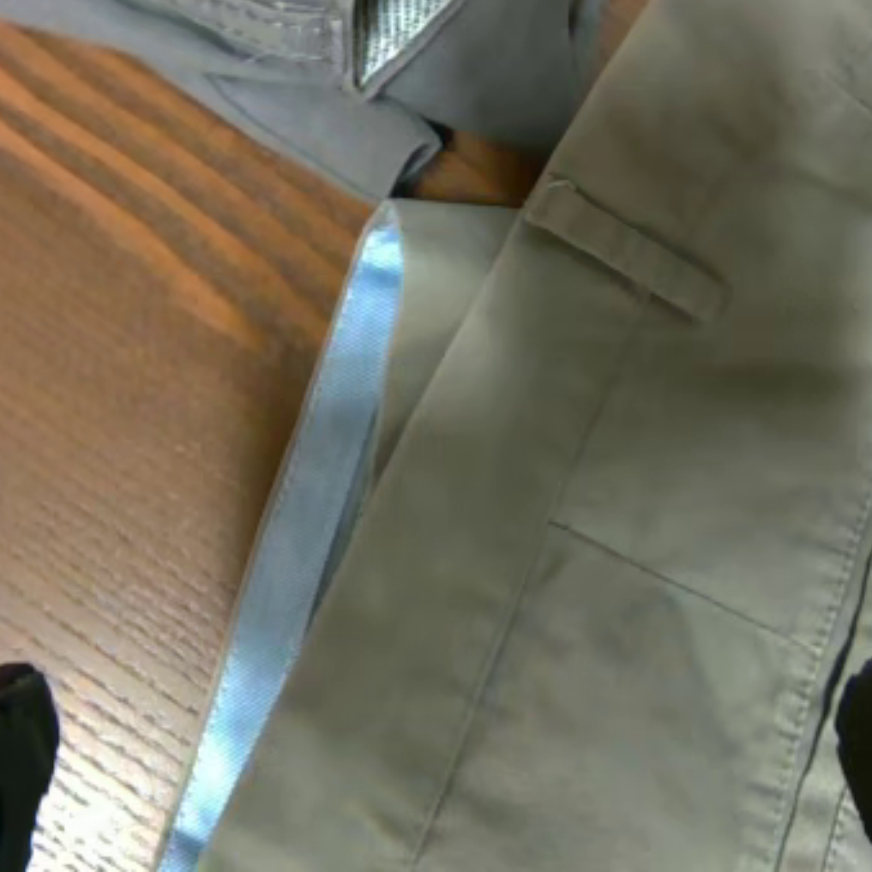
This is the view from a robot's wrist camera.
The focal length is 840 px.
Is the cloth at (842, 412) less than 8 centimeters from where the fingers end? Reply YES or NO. NO
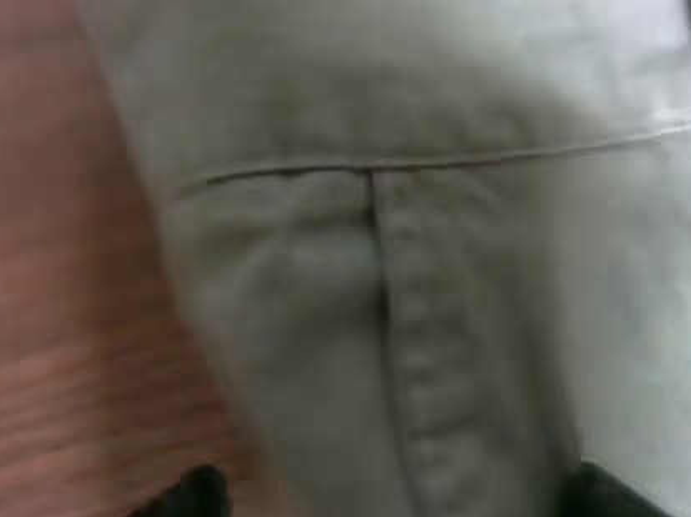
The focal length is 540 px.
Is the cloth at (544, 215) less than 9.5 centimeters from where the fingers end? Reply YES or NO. YES
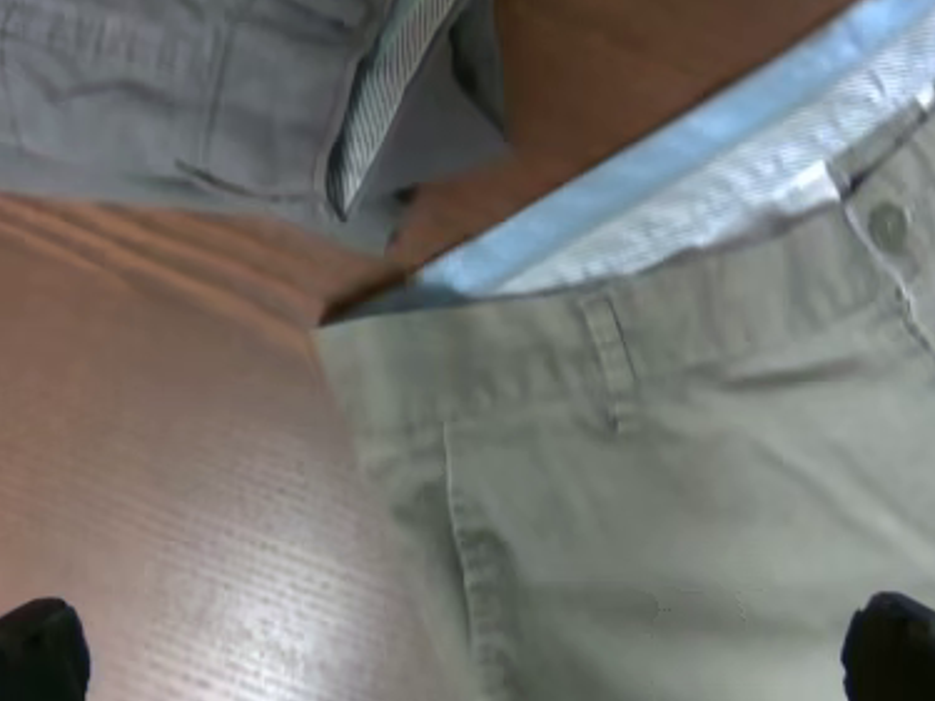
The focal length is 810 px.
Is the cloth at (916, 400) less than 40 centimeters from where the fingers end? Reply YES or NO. YES
